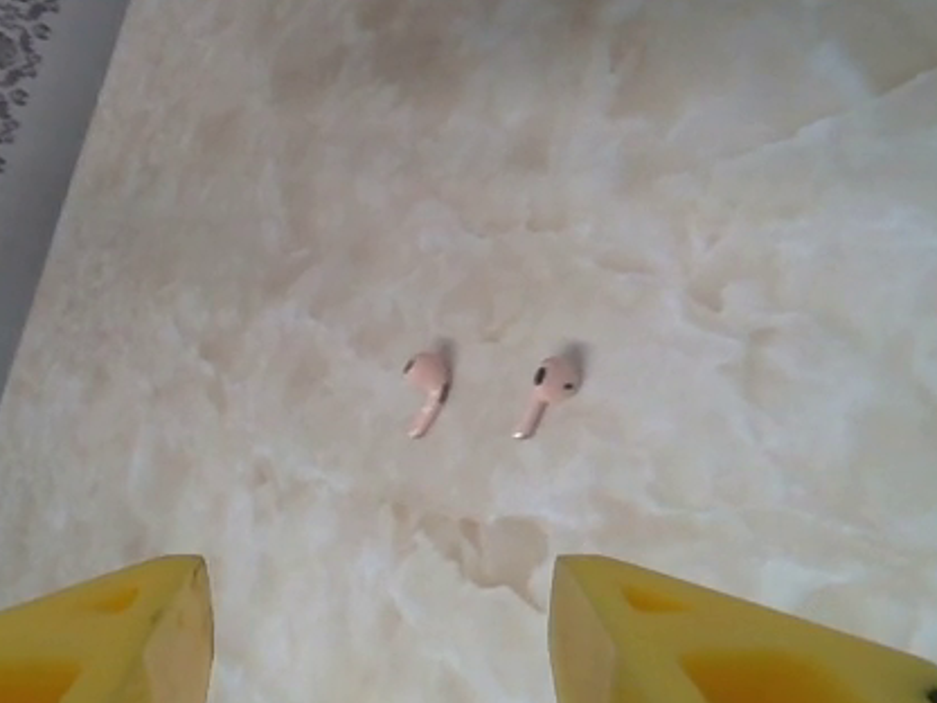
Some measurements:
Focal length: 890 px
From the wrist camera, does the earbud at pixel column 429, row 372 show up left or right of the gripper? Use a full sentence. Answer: Aligning the TCP with the earbud at pixel column 429, row 372 requires a shift to the right.
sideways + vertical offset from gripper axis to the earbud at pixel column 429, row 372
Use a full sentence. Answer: The alignment correction needed for the earbud at pixel column 429, row 372 in gripper coordinates is 2.0 centimeters right and 11.1 centimeters down.
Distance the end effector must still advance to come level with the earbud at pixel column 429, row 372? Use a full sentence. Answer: Moving straight along its axis, the tool tip reaches the level of the earbud at pixel column 429, row 372 after 21.6 centimeters.
